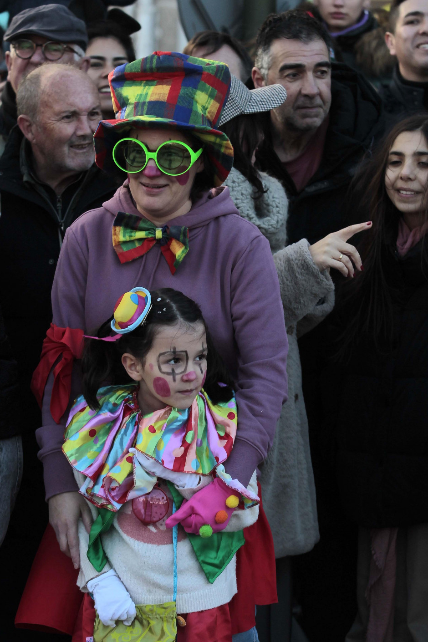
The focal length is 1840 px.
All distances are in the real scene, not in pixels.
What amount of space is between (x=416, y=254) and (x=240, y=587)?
1627 mm

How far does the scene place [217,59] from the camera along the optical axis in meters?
7.86

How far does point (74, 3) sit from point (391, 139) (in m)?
3.53

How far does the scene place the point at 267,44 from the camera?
750 centimetres

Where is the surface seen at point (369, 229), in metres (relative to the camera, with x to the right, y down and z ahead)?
(0.54, -0.32, 6.44)

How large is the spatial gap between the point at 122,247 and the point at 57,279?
299 mm

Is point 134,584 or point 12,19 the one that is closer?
point 134,584

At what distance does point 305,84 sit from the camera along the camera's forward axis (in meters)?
7.19

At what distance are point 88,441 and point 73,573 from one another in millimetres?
496

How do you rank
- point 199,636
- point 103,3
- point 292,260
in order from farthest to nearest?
point 103,3 > point 292,260 > point 199,636

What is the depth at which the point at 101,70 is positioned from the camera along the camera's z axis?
905cm

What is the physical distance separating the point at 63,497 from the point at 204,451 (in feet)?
1.52

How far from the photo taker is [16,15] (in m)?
8.45

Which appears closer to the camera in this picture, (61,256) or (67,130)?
(61,256)

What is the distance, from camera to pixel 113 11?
32.6ft

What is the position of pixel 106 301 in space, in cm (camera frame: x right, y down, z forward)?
(-29, -5, 498)

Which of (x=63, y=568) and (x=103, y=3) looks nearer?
(x=63, y=568)

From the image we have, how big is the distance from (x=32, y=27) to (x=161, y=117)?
10.2ft

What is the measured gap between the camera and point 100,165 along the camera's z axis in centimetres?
509

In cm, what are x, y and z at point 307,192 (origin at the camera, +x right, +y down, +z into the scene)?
(35, -49, 697)

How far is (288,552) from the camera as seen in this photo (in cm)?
603

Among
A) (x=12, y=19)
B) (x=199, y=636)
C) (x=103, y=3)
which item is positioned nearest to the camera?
(x=199, y=636)

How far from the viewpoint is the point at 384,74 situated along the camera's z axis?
9.86 metres
